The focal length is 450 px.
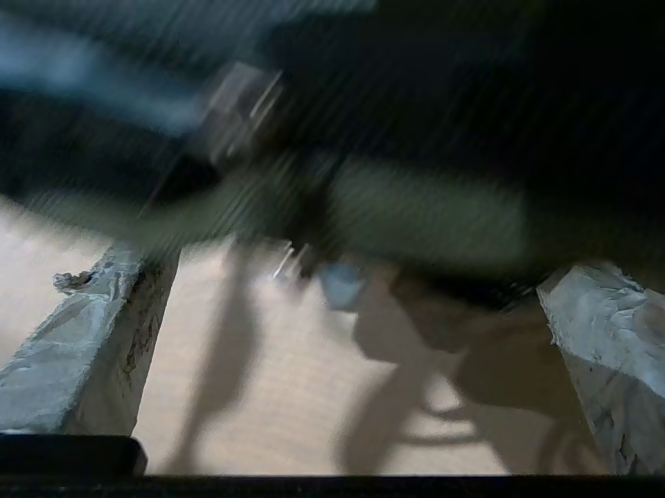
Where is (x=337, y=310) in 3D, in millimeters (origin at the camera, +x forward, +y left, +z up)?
(228, -2, -32)

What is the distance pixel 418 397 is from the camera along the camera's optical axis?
0.733 ft

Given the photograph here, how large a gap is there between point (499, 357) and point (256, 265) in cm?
12.7

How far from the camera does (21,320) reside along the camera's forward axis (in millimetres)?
311

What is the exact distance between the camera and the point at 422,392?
0.22 m

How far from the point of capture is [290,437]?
0.26m

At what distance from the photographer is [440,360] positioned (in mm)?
215

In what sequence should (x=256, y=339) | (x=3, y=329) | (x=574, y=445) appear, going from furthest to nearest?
1. (x=3, y=329)
2. (x=256, y=339)
3. (x=574, y=445)

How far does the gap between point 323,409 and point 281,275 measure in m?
0.08

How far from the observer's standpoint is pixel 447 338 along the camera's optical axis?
212mm

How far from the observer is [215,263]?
0.810ft

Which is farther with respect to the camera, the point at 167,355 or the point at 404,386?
the point at 167,355

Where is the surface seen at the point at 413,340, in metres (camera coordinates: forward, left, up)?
(0.218, -0.039, -0.045)

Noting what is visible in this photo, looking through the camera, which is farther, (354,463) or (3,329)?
(3,329)

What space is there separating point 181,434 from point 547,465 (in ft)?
0.69

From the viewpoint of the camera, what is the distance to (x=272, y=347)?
9.63 inches

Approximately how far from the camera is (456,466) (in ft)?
0.74

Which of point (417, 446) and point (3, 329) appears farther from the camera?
point (3, 329)

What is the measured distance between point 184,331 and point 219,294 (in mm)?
37

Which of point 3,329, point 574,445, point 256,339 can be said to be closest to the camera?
point 574,445

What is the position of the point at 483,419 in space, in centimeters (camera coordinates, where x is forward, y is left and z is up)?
(21.5, -7.2, -8.2)

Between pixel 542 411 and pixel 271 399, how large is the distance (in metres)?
0.14

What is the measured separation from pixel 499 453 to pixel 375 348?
76 millimetres
